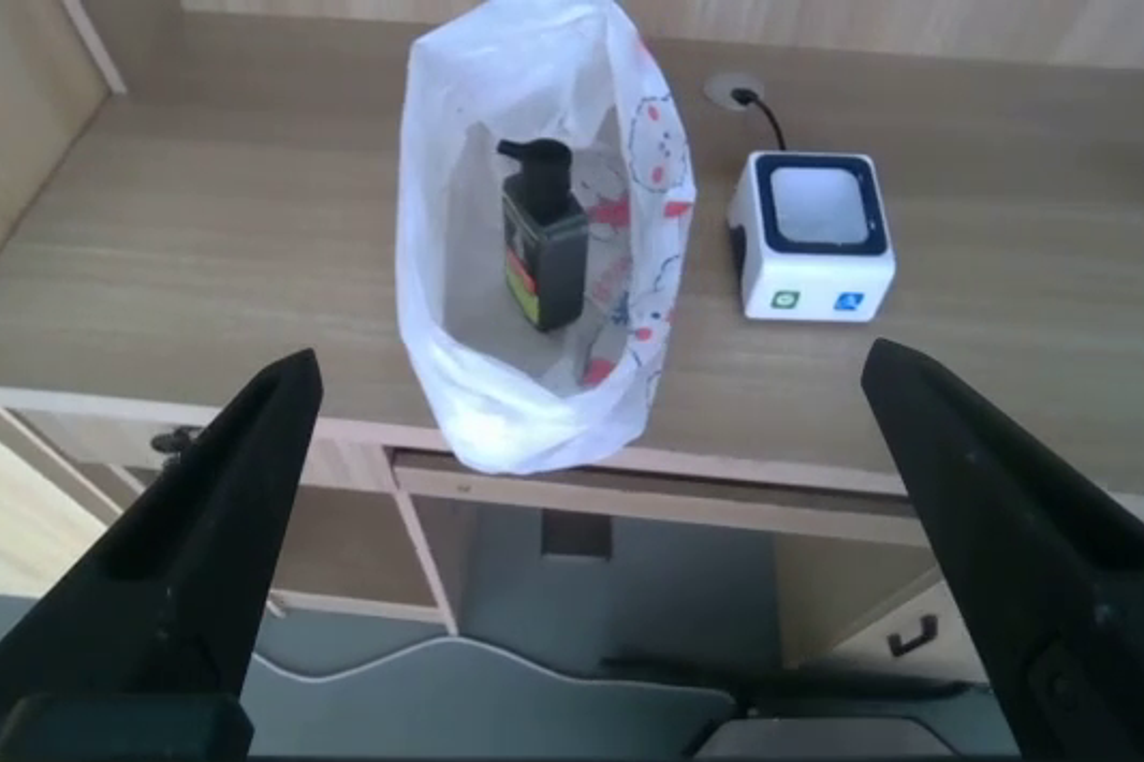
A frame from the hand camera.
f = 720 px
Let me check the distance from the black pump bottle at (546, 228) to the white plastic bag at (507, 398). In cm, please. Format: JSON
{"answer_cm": 11.7}
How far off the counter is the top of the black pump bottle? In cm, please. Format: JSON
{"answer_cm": 13.5}
